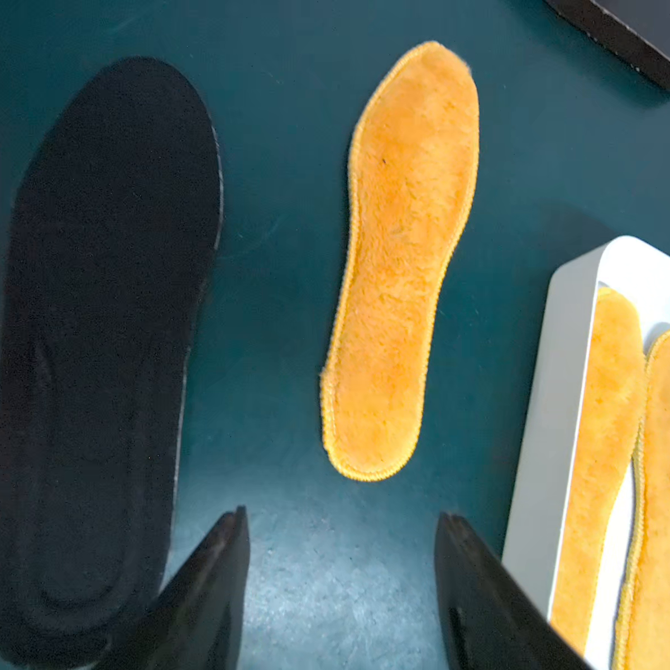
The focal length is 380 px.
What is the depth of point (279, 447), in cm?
18.1
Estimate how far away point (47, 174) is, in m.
0.16
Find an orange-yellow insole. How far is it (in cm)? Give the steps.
Position in the image: (415, 145)
Edges: (373, 480), (428, 42)
Apparent size = √((428 - 373)² + (480 - 42)²) = 441 px
Actual size ≈ 23.4 cm
Distance from the camera = focal length × actual size / apparent size = 380 × 23.4 / 441 = 20.2 cm
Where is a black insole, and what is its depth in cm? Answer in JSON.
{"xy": [117, 215], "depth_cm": 16.3}
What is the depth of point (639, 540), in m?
0.24
